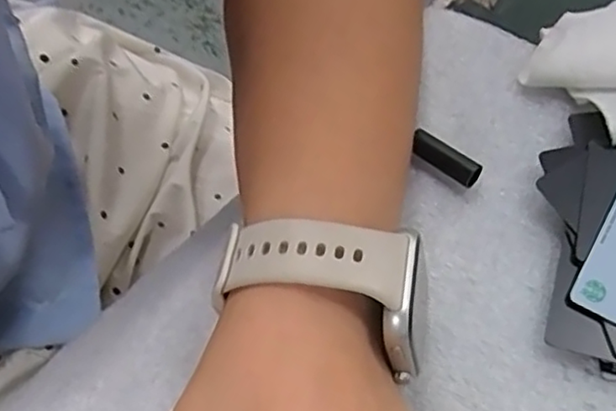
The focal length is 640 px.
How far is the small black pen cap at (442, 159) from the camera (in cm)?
24.8
